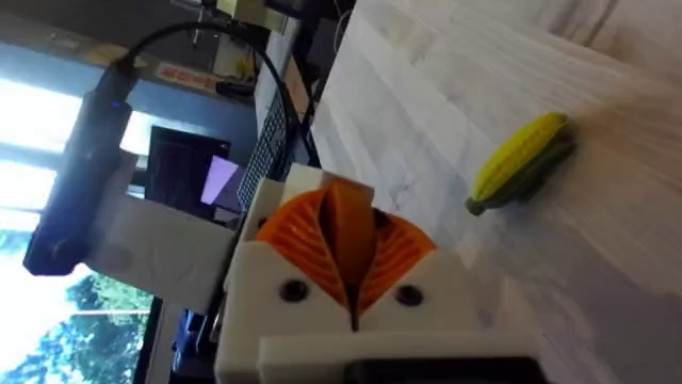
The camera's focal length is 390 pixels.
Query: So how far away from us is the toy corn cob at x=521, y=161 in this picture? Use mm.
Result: Approximately 264 mm
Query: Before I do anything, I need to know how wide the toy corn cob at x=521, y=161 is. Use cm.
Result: Approximately 4.0 cm
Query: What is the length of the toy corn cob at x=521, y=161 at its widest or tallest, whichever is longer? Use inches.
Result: Approximately 3.7 in
